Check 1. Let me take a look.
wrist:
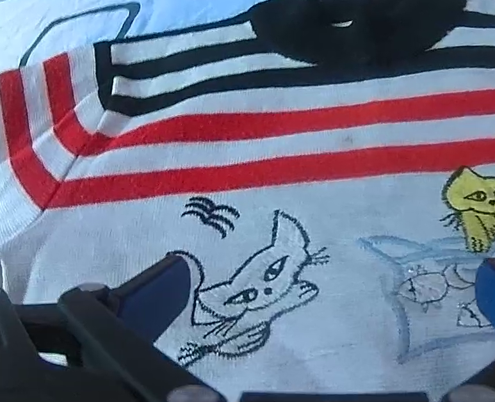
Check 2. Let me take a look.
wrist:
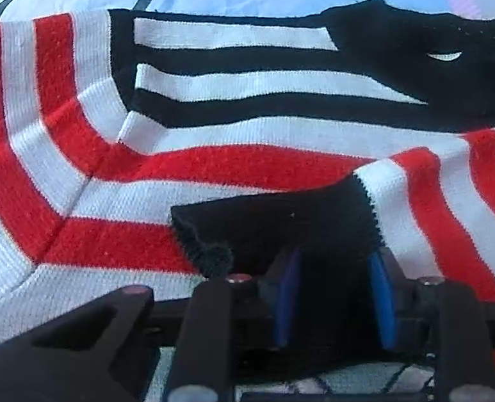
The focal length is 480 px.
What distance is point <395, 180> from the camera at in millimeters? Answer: Point <395, 180> sits about 174 mm away.
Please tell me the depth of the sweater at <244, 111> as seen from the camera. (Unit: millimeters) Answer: About 210 mm.
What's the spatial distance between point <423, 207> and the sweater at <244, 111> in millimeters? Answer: Just about 88 mm.
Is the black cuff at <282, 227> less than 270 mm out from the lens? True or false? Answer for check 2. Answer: True
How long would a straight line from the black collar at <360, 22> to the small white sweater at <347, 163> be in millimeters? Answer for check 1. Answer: It's about 122 mm.
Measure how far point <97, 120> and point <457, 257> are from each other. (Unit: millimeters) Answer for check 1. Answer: ~230 mm
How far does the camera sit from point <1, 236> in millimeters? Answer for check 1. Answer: Roughly 248 mm.
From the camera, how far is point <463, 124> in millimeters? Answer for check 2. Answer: Approximately 211 mm.
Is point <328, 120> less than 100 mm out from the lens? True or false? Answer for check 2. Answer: False
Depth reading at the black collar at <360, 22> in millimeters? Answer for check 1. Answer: Roughly 301 mm.
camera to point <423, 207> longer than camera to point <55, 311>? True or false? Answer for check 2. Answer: True
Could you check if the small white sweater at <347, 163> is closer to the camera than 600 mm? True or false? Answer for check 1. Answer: True
